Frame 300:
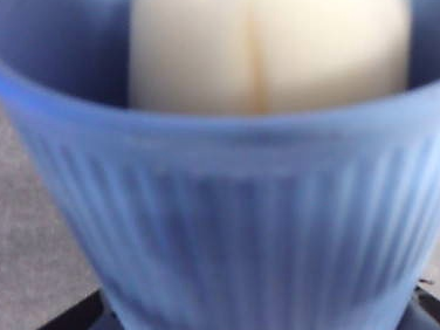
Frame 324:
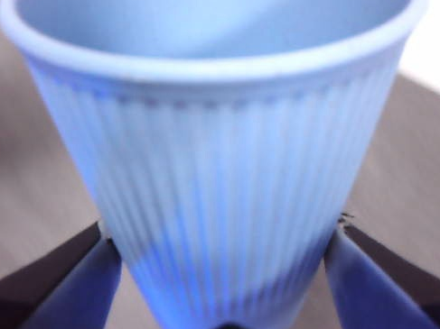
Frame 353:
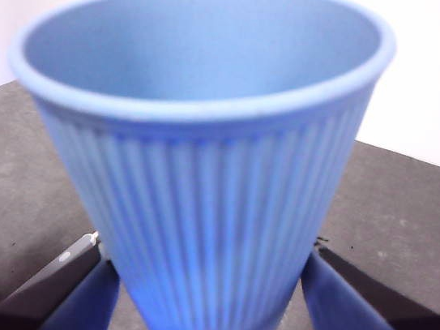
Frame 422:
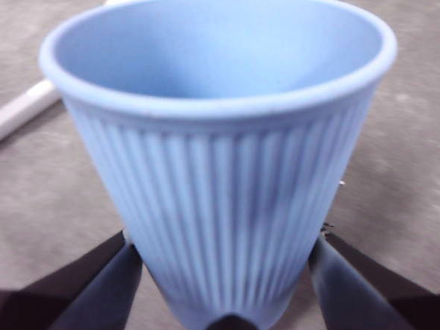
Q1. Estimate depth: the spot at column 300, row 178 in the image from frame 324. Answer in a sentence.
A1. The spot at column 300, row 178 in the image from frame 324 has a depth from the camera of 2.7 inches.

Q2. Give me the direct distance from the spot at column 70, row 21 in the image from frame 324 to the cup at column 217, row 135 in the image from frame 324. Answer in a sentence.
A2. Going straight from the spot at column 70, row 21 in the image from frame 324 to the cup at column 217, row 135 in the image from frame 324 covers 2.1 inches.

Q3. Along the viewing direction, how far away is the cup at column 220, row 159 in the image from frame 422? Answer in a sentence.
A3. Relative to the camera, the cup at column 220, row 159 in the image from frame 422 sits at a depth of 2.2 inches.

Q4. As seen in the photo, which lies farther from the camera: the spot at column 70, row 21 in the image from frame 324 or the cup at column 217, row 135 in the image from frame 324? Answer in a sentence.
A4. For the spot at column 70, row 21 in the image from frame 324 versus the cup at column 217, row 135 in the image from frame 324, the deeper object is the spot at column 70, row 21 in the image from frame 324.

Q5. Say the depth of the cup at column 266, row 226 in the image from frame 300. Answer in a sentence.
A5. The distance from the camera to the cup at column 266, row 226 in the image from frame 300 is 2.5 inches.

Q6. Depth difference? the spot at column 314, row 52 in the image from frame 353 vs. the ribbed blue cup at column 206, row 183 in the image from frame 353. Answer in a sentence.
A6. Measured from the camera, the spot at column 314, row 52 in the image from frame 353 sits behind the ribbed blue cup at column 206, row 183 in the image from frame 353 by 1.4 inches.

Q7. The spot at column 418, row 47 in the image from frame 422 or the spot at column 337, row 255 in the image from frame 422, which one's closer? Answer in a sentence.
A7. Of the spot at column 337, row 255 in the image from frame 422 and the spot at column 418, row 47 in the image from frame 422, the camera is closer to the spot at column 337, row 255 in the image from frame 422.

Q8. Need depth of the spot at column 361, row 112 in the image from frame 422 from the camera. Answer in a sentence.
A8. Seen from the camera, the spot at column 361, row 112 in the image from frame 422 lies at a depth of 2.4 inches.

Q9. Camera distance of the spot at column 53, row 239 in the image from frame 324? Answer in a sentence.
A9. The spot at column 53, row 239 in the image from frame 324 lies at roughly 14.6 inches from the camera.

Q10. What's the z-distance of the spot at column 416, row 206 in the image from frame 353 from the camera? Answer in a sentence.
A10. The spot at column 416, row 206 in the image from frame 353 is at a depth of 23.5 inches.

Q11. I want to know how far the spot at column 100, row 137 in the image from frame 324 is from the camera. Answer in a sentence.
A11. The estimated depth of the spot at column 100, row 137 in the image from frame 324 from the camera is 2.5 inches.

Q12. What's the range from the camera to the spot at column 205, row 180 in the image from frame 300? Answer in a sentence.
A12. From where the picture was taken, the spot at column 205, row 180 in the image from frame 300 is about 2.3 inches away.

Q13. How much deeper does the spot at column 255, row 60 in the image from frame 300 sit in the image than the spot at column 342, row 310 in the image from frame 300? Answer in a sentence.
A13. Taking the spot at column 342, row 310 in the image from frame 300 as the reference, the spot at column 255, row 60 in the image from frame 300 is farther away by 1.2 inches.

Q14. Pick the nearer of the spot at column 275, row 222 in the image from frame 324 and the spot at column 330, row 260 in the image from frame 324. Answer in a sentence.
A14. Between the spot at column 275, row 222 in the image from frame 324 and the spot at column 330, row 260 in the image from frame 324, the one closer to the camera is the spot at column 275, row 222 in the image from frame 324.

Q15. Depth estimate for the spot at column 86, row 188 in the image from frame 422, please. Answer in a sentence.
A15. Relative to the camera, the spot at column 86, row 188 in the image from frame 422 sits at a depth of 8.3 inches.

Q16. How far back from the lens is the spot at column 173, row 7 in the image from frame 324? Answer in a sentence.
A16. The camera depth at the spot at column 173, row 7 in the image from frame 324 is 4.2 inches.

